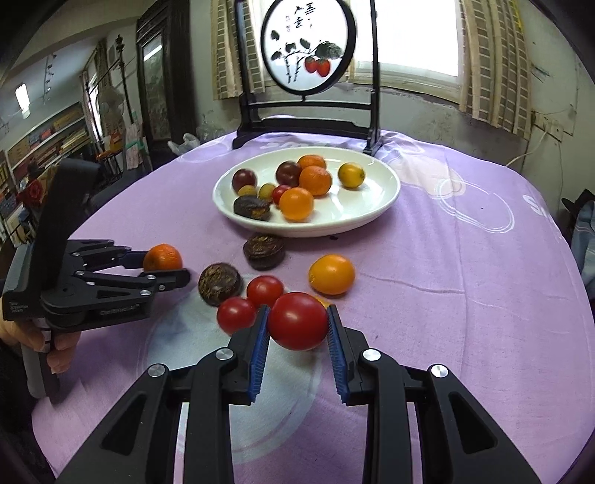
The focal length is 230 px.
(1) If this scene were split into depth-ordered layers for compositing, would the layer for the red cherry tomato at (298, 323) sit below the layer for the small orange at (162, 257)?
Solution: no
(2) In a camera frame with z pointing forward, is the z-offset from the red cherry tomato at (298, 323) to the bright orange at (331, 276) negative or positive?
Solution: positive
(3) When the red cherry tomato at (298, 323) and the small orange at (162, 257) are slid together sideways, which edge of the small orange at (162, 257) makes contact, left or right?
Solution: right
